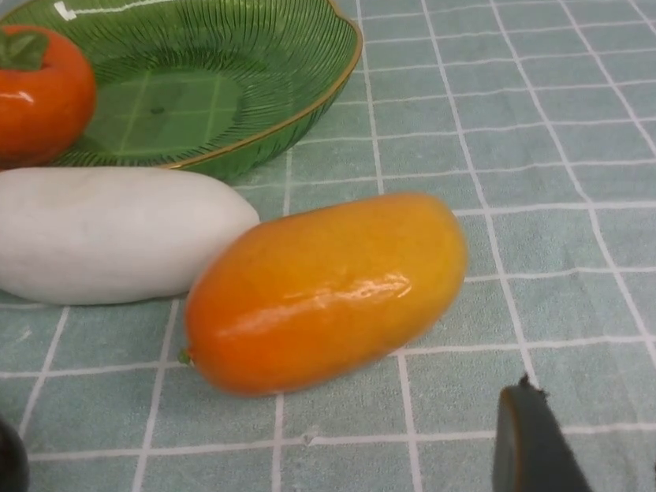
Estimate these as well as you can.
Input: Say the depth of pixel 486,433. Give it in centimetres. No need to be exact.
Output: 25
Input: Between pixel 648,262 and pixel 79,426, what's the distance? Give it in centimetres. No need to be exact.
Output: 25
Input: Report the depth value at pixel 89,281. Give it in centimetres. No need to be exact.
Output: 29
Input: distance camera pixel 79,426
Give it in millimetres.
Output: 267
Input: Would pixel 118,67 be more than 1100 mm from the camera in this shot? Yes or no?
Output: No.
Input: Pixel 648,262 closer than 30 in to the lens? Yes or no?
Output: Yes.
